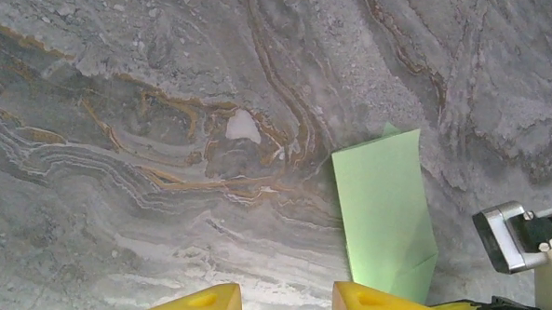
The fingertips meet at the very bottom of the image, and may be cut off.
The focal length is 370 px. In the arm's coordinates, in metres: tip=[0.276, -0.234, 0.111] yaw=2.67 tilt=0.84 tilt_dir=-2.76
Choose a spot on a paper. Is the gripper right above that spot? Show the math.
Paper: at (383, 211)
Going straight down, the gripper lands at: (163, 265)
Error right in the image ≈ 0.149 m
Error up in the image ≈ 0.027 m
Image right, in the arm's axes = (cos(yaw), sin(yaw)) = (cos(2.67), sin(2.67)) = (-0.891, 0.454)
Image up, in the arm's axes = (-sin(yaw), cos(yaw)) = (-0.454, -0.891)
Move = error right × image right + error up × image up = 0.149 × (-0.891, 0.454) + 0.027 × (-0.454, -0.891) = (-0.145, 0.044) m
New position = tip + move = (0.276, -0.234) + (-0.145, 0.044) = (0.131, -0.190) m
Length of the move = √((-0.145)² + 0.044²) = 0.152 m
Lined up (within 0.02 m)? 0.152 ≥ 0.02, so no
